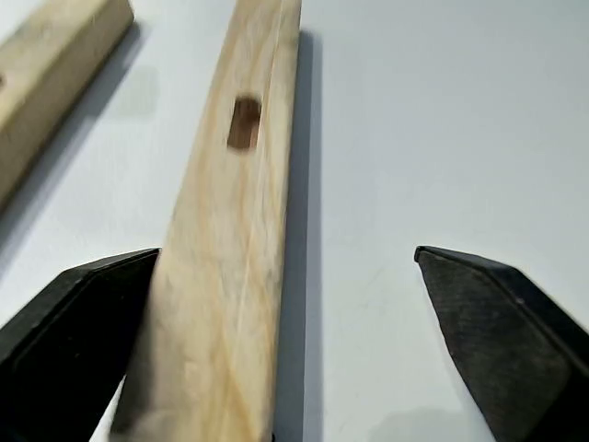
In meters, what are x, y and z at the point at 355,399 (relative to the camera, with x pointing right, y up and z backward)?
(0.019, -0.049, -0.085)

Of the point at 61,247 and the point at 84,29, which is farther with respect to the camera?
the point at 84,29

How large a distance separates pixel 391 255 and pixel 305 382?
0.055 m

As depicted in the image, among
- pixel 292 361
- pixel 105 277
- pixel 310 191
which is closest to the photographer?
pixel 105 277

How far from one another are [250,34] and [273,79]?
2.9cm

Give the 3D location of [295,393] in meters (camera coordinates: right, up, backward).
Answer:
(0.001, -0.048, -0.086)

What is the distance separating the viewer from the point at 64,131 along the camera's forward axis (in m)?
0.128

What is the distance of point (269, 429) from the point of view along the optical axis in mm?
64

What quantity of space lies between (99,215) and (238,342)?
84mm

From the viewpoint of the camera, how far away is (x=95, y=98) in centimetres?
13.8

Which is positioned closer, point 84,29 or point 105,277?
point 105,277

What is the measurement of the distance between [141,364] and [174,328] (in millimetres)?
10

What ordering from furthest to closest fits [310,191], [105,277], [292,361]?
[310,191], [292,361], [105,277]

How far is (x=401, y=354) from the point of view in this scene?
0.298 feet

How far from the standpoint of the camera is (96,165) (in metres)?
0.121

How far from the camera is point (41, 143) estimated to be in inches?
4.76

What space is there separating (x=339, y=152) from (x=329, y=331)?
82 millimetres

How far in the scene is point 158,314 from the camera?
0.071 metres

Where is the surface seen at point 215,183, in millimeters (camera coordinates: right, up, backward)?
(-25, 18, -91)

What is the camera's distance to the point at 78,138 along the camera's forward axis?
0.415 ft

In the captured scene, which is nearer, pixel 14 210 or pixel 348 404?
pixel 348 404

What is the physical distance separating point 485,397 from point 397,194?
79mm

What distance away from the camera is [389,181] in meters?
0.124
